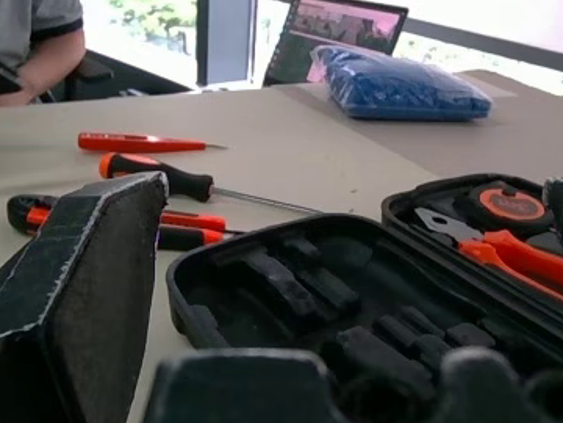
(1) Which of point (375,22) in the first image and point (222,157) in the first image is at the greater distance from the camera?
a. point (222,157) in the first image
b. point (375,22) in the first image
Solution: b
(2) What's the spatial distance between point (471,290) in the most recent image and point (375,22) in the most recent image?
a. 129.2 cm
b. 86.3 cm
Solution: b
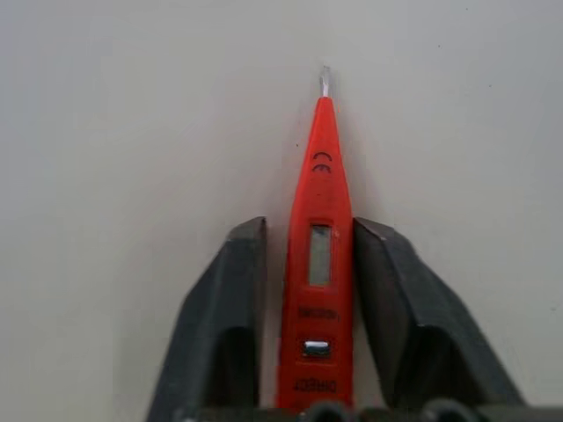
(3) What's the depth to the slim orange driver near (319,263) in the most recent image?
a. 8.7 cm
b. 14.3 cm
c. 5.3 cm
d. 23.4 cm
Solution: a
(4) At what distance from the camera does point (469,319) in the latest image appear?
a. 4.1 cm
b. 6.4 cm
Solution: b
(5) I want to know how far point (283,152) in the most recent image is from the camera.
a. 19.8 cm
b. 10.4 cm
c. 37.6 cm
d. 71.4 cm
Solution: b
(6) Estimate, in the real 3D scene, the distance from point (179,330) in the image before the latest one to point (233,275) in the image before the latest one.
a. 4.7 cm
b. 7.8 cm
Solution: a
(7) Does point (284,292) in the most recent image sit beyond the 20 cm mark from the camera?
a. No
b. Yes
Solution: a
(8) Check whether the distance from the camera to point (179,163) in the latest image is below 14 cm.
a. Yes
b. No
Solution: a
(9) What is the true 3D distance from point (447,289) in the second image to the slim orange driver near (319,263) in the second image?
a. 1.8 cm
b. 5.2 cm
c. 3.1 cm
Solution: c
